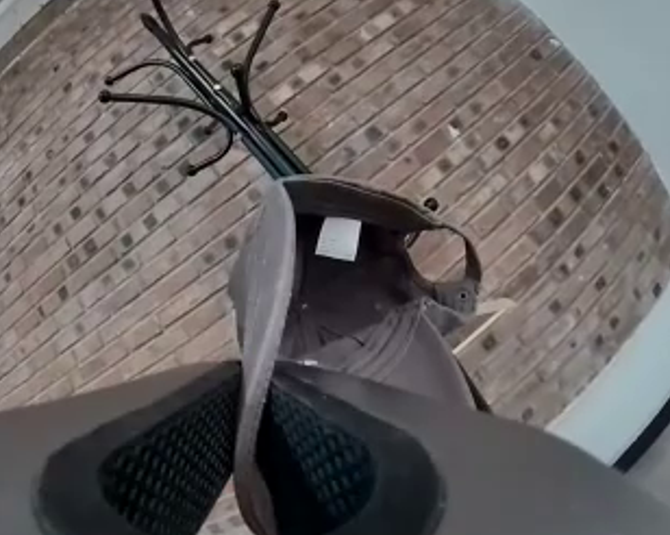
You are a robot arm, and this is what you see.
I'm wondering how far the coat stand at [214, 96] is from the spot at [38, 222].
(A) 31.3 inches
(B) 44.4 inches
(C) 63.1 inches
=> (A) 31.3 inches
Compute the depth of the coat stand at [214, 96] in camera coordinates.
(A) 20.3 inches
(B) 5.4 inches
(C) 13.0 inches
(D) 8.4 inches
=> (A) 20.3 inches
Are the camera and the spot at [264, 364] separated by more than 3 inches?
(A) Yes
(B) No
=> (A) Yes
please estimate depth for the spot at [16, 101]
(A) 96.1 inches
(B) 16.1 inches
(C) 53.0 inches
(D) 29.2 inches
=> (D) 29.2 inches
